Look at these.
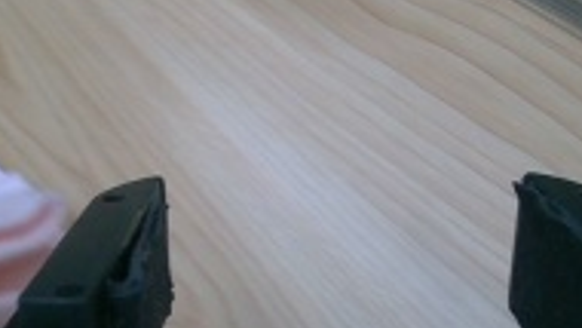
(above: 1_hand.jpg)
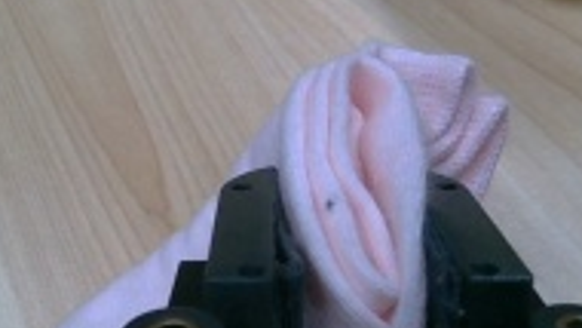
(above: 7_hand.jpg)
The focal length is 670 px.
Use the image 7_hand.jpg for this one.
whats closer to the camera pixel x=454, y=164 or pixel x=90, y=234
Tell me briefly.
Pixel x=454, y=164 is closer to the camera.
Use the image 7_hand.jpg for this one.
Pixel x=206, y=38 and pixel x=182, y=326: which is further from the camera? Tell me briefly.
Pixel x=206, y=38, by depth.
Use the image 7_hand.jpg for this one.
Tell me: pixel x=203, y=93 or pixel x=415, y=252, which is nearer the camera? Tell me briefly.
It looks like pixel x=415, y=252 is nearer.
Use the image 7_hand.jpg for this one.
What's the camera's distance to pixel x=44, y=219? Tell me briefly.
16 centimeters.
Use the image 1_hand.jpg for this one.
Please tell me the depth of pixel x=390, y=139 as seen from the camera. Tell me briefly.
The camera is 19 centimeters from pixel x=390, y=139.
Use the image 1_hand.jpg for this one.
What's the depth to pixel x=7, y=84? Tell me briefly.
I'd say 20 centimeters.
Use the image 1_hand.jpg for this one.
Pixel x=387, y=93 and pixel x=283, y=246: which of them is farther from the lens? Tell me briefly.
Pixel x=387, y=93 is the more distant one.
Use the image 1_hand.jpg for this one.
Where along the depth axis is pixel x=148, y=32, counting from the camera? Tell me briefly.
22 centimeters.
